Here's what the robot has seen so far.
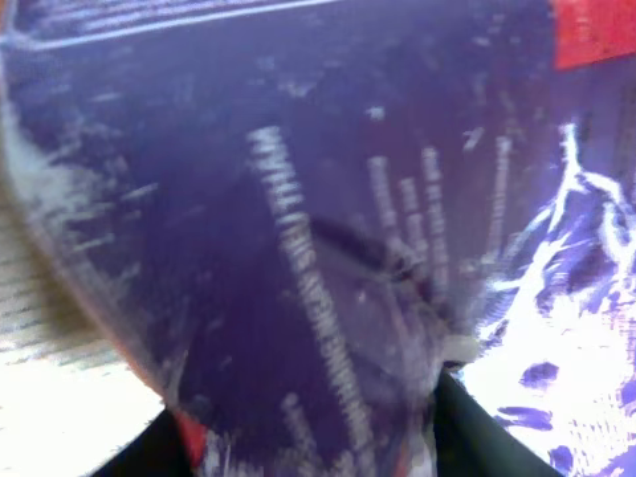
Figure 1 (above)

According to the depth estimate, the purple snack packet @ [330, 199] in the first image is 9.9 centimeters from the camera.
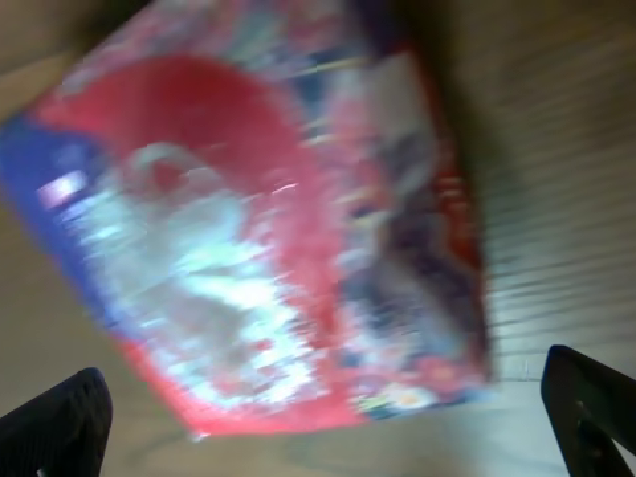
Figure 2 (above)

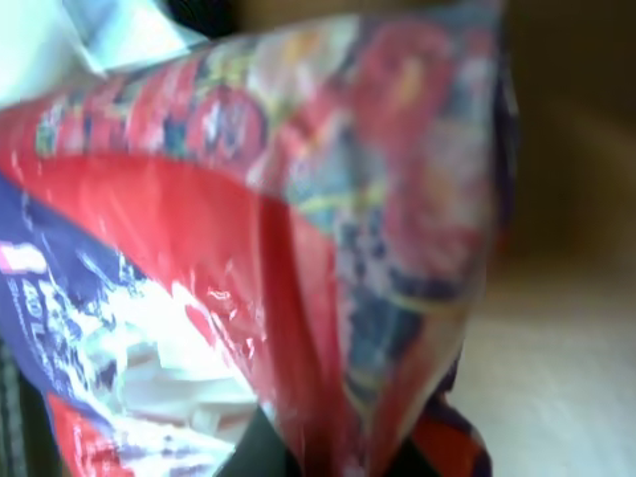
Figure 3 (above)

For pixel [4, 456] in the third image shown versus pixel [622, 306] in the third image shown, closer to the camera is pixel [622, 306] in the third image shown.
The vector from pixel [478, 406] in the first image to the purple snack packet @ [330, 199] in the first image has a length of 5.2 centimeters.
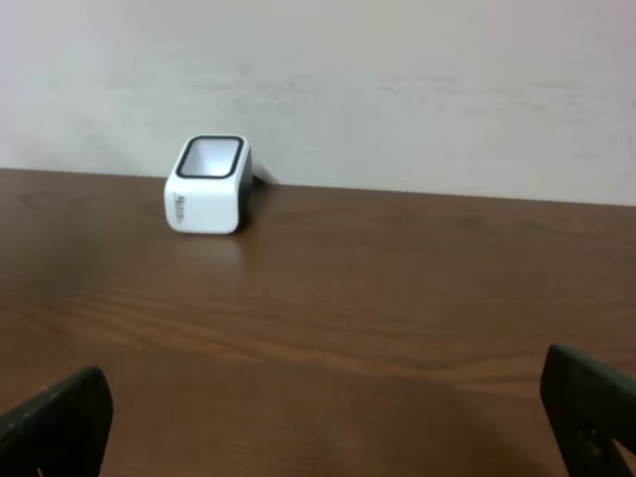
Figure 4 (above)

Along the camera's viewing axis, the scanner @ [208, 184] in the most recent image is 46.5 centimeters out.
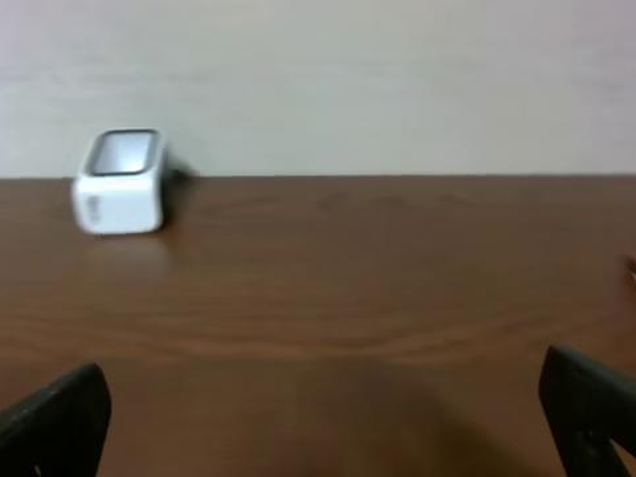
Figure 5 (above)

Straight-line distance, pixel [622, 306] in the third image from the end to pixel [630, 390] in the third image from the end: 2.8 centimeters.
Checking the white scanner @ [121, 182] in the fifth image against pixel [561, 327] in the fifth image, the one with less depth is pixel [561, 327] in the fifth image.
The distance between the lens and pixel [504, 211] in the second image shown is 14.2 centimeters.
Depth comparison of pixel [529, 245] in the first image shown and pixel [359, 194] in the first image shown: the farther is pixel [529, 245] in the first image shown.
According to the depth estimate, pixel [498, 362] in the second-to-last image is 33.0 centimeters from the camera.
